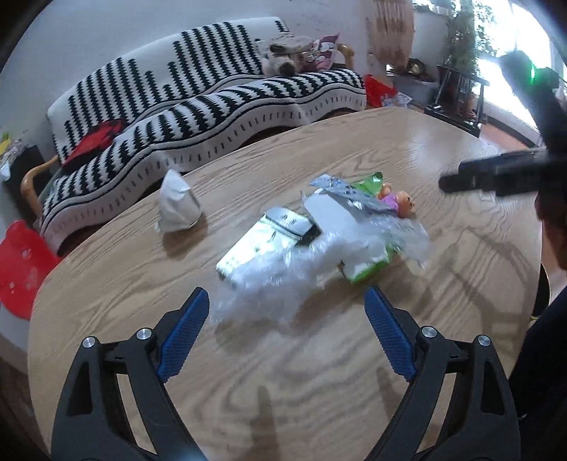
[INFO] camera range to the spot at 259,253: 212 millimetres.
[INFO] the spot at 243,203 observed depth: 289 millimetres.
[INFO] viewer distance to the spot at 351,137: 395 millimetres.
